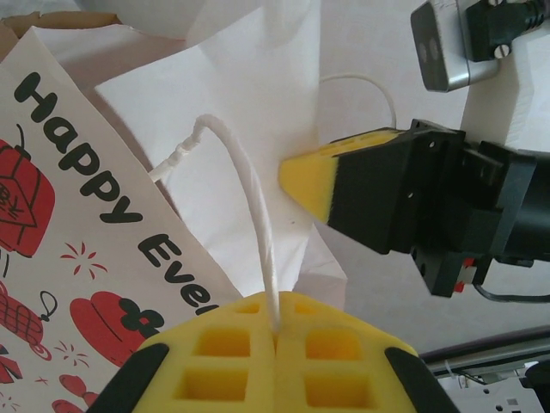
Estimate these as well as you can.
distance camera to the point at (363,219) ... 6.5 in.
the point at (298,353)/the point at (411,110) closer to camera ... The point at (298,353).
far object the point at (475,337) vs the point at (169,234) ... The point at (475,337).
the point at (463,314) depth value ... 25.5 in.
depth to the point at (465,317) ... 25.6 in.
